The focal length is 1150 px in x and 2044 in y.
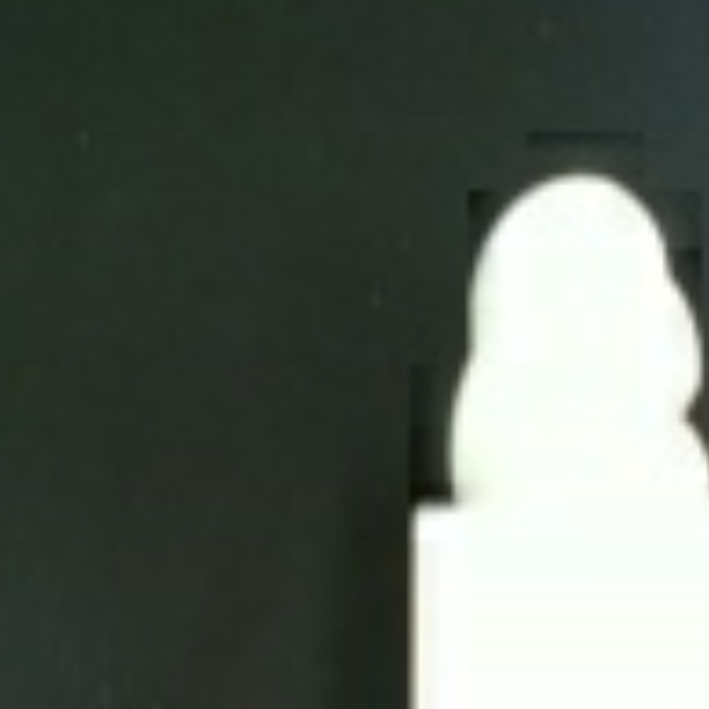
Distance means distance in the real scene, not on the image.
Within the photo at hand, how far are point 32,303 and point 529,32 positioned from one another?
0.066 metres

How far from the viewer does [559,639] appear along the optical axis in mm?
83

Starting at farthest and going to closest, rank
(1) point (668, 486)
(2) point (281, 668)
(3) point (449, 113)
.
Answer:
(3) point (449, 113)
(2) point (281, 668)
(1) point (668, 486)

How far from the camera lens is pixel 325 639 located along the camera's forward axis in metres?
0.122

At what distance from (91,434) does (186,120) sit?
0.030m

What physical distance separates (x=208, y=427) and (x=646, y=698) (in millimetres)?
66

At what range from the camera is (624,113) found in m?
0.148

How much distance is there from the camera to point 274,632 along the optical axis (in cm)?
12.3

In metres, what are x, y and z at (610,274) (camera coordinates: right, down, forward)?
(0.023, -0.004, 0.101)

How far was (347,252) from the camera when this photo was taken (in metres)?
0.143

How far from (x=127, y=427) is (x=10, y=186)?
0.029 metres

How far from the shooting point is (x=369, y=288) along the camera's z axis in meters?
0.140

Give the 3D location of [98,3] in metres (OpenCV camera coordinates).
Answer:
(-0.034, -0.027, 0.164)

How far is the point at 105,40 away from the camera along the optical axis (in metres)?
0.161

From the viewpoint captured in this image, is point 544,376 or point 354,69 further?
point 354,69

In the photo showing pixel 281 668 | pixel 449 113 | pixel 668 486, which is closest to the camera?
pixel 668 486

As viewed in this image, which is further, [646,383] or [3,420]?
[3,420]

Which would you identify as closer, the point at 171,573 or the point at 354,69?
the point at 171,573

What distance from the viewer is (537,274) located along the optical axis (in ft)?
0.336

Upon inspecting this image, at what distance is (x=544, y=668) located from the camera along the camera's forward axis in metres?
0.083

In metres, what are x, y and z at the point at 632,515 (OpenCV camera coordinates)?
(0.021, 0.007, 0.087)
